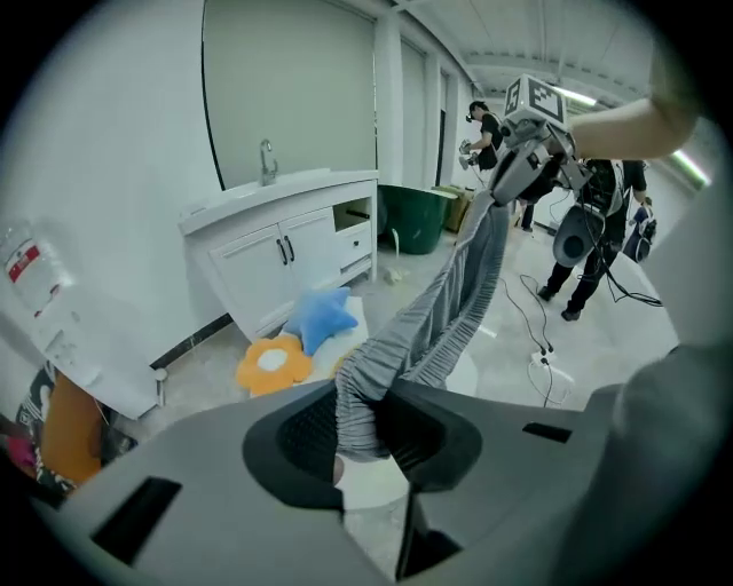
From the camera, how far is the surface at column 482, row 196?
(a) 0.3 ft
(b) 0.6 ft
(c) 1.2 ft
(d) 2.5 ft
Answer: b
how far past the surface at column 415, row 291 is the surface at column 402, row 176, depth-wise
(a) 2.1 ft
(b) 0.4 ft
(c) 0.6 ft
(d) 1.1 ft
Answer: a
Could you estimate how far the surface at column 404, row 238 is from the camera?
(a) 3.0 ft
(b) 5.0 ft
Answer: b
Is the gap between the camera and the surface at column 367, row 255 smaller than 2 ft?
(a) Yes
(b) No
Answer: b
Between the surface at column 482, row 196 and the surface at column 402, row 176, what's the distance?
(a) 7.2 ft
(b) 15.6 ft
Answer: a
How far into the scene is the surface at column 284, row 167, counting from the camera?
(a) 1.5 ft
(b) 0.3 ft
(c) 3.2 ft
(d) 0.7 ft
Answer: c
